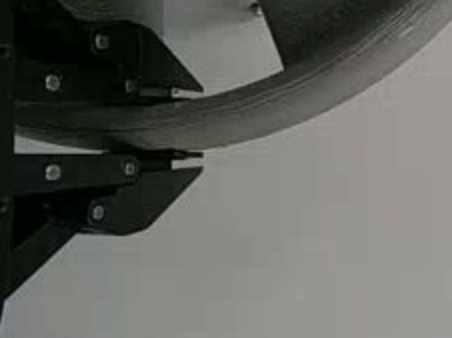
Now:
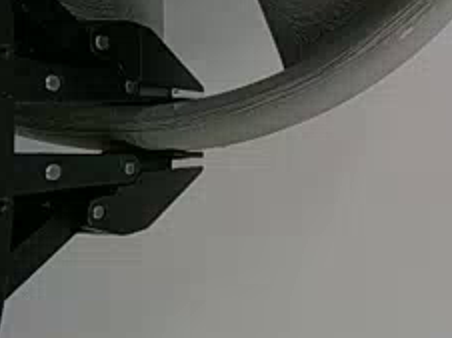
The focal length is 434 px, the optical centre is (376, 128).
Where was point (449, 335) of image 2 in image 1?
[412, 308]
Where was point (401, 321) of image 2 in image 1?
[375, 298]
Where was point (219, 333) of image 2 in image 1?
[234, 311]
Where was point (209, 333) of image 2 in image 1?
[226, 311]
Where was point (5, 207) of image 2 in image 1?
on the gripper
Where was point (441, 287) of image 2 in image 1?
[405, 271]
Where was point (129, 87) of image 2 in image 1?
on the gripper
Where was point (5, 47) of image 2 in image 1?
on the gripper
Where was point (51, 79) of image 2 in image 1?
on the gripper
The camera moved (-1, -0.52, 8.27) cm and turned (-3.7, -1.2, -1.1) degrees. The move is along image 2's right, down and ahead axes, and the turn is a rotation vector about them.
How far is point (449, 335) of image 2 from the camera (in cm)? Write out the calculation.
Match in image 1: (412, 308)
Lens distortion: small
Corrected for the turn = (412, 308) rotated by (3.7, 1.2, 1.1) degrees = (417, 277)
Shift in y = 277 - 335 = -58 px
Pixels from centre = 277 - 128 = 149 px
Depth = (focal length * move down - pixels from centre * move ahead) / shift = (434 * (-0.52) - 149 * 8.27) / (-58) = (-225.68 - 1232.23) / (-58) = -1457.91 / (-58) = 25.1 cm
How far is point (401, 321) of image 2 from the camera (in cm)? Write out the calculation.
Match in image 1: (375, 298)
Lens distortion: small
Corrected for the turn = (375, 298) rotated by (3.7, 1.2, 1.1) degrees = (381, 266)
Shift in y = 266 - 321 = -55 px
Pixels from centre = 266 - 128 = 138 px
Depth = (focal length * move down - pixels from centre * move ahead) / shift = (434 * (-0.52) - 138 * 8.27) / (-55) = (-225.68 - 1141.26) / (-55) = -1366.94 / (-55) = 24.9 cm
